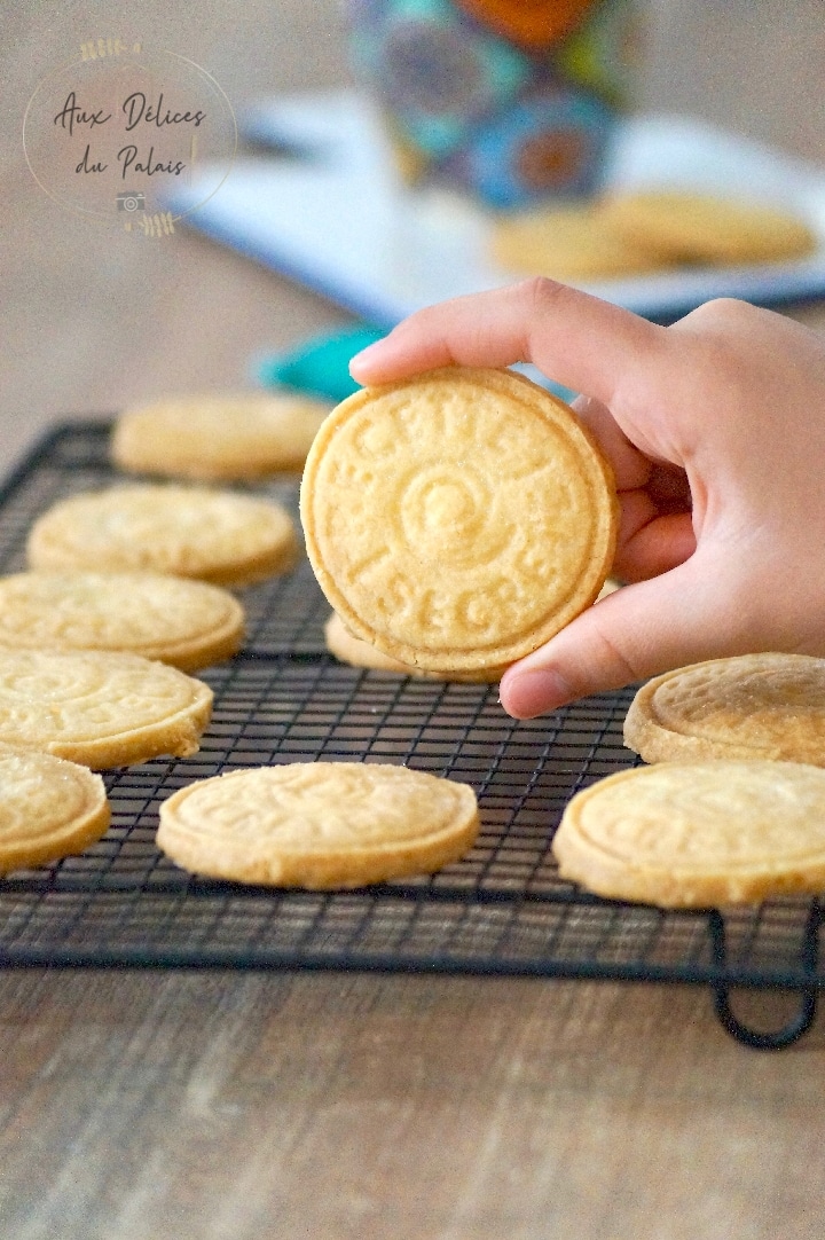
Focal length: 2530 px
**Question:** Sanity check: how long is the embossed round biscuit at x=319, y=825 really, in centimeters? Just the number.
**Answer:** 7

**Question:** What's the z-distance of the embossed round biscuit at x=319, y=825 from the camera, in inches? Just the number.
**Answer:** 21

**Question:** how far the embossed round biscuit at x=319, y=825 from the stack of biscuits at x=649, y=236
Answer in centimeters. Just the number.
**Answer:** 51

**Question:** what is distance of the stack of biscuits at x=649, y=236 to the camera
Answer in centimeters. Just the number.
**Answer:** 99

